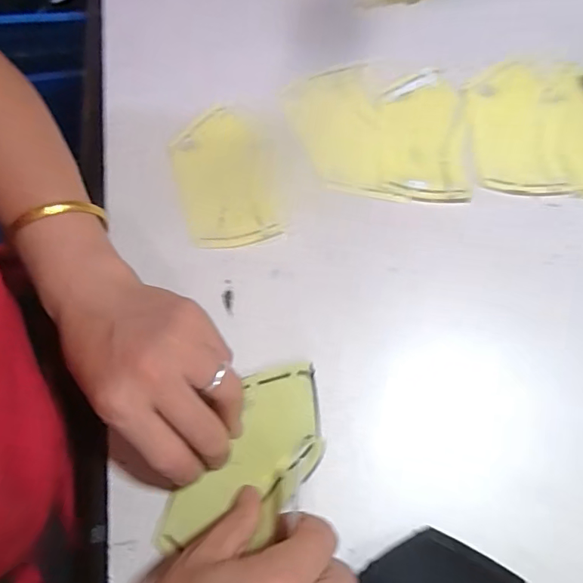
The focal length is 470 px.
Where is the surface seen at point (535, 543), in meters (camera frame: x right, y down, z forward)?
(0.150, 0.155, 0.290)

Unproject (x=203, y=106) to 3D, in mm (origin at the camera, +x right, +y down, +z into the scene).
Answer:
(-77, -161, 412)

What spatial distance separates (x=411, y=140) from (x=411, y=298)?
0.144m

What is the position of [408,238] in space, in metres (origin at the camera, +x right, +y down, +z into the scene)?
(0.092, -0.042, 0.369)

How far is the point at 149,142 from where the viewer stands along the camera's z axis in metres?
0.394

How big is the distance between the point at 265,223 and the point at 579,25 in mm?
400

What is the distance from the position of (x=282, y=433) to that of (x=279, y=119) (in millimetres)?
258

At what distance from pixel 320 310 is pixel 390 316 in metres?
0.051

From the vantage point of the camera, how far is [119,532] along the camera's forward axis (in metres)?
0.285

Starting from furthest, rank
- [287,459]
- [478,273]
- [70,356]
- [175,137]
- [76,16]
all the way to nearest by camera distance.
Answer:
[76,16]
[175,137]
[478,273]
[287,459]
[70,356]

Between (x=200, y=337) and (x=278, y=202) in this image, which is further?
(x=278, y=202)

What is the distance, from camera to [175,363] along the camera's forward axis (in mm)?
255

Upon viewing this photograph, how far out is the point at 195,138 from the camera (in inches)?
15.60

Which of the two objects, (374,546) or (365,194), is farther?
(365,194)

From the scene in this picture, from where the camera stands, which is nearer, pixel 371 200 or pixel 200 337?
pixel 200 337

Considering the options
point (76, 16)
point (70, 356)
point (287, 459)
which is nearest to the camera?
point (70, 356)

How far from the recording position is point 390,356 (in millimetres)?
333

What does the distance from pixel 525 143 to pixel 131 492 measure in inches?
15.71

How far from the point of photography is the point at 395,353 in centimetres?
33.4

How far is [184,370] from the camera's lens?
10.16 inches

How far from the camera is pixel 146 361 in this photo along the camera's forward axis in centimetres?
24.9

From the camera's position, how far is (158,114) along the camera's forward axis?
0.411 metres

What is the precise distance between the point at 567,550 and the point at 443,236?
22.3 cm
